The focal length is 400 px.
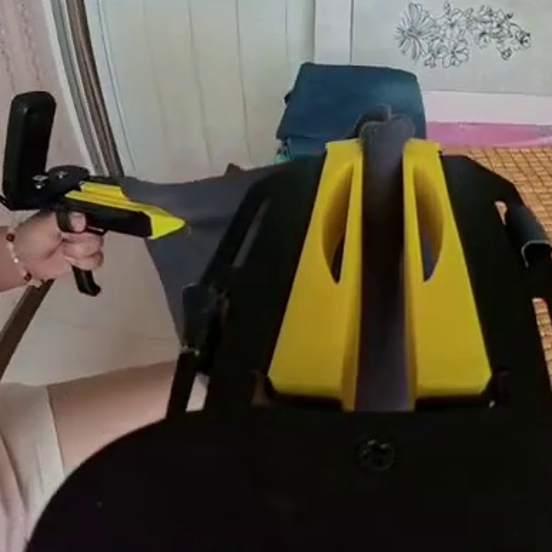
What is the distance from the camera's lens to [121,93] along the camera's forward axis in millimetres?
1266

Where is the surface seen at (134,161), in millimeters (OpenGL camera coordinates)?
(-545, 392, -1455)

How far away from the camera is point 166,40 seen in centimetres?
110.9

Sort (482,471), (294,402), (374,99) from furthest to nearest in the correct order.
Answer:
(374,99) > (294,402) > (482,471)

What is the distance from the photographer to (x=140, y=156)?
4.700 ft

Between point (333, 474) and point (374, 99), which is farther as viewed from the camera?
point (374, 99)

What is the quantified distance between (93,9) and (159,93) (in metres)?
0.366

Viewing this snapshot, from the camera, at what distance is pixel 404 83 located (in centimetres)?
69.0

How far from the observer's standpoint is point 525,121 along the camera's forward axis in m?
0.964

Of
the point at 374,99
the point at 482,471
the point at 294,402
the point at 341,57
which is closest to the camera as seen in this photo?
the point at 482,471

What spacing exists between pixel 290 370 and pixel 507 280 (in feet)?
0.144

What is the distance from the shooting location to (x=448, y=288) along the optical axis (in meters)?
0.072

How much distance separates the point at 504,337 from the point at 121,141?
1546 millimetres

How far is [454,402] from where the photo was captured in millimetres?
62

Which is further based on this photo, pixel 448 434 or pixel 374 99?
pixel 374 99

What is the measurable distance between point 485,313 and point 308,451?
0.128 feet

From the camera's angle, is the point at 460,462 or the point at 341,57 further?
the point at 341,57

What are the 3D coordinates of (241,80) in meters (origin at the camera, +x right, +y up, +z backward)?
(-0.128, 0.589, -1.149)

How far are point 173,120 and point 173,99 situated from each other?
7.9 cm

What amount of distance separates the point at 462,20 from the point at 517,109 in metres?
0.326

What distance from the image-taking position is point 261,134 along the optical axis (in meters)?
1.268

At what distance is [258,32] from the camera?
1029mm

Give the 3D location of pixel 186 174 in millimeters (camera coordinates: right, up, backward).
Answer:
(-339, 352, -1451)
